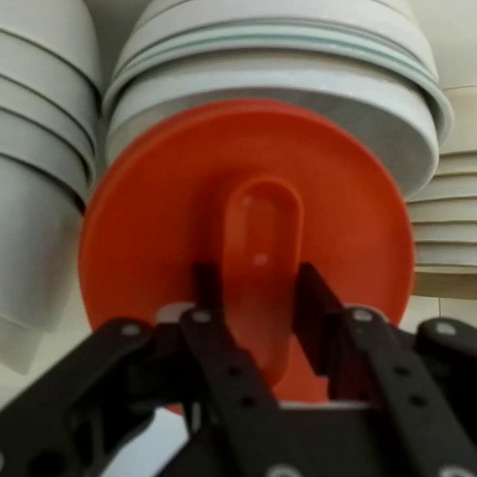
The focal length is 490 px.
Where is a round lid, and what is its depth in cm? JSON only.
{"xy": [247, 189], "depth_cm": 15.4}
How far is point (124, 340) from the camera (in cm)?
11.5
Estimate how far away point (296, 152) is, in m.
0.158
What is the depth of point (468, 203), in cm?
30.1
